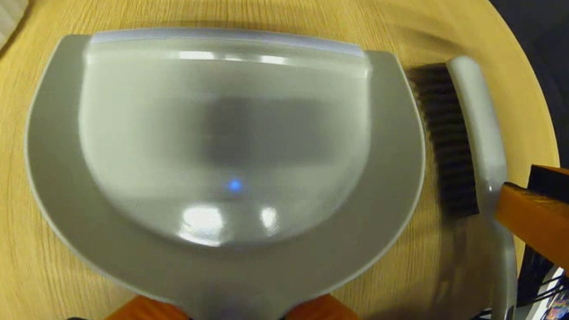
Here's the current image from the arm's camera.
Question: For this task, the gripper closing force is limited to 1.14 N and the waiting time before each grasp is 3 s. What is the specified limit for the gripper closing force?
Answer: 1.14 N

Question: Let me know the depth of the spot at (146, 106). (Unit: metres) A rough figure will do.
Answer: 0.13 m.

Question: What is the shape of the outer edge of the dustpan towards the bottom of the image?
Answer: Curved and rounded

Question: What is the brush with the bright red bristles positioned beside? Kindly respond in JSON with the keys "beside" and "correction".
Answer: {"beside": "dustpan", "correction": "The bristles of the brush are dark, not bright red."}

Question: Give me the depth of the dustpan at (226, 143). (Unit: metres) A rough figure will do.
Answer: The camera is 0.14 m from the dustpan at (226, 143).

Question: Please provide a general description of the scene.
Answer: A grey dustpan lies on a wooden surface, with a brush that has dark bristles to its right. Orange and black parts, likely belonging to the gripper, appear along the bottom and right edges of the view. Light reflects off the glossy interior of the dustpan.

